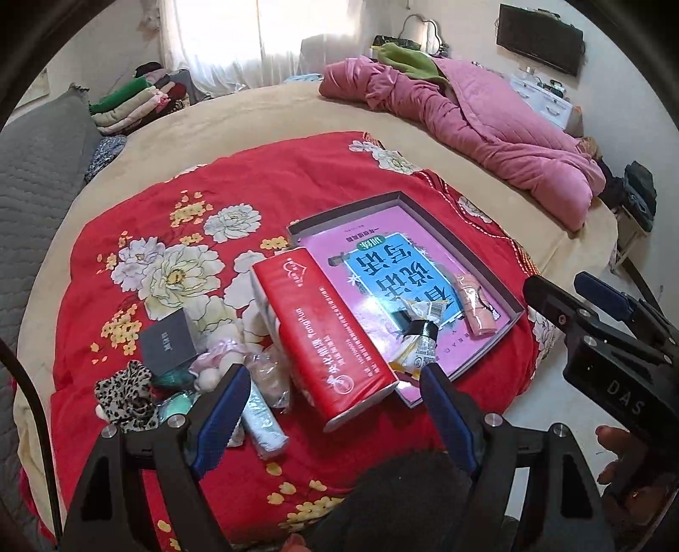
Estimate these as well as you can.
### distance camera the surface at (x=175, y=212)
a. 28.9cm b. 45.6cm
b.

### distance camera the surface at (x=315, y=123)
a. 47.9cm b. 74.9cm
b.

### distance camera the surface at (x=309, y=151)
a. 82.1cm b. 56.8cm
b.

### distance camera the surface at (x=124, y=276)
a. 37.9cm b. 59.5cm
a.

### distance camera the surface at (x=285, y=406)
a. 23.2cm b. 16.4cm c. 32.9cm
a.

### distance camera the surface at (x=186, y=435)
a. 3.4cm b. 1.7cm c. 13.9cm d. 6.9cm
d.

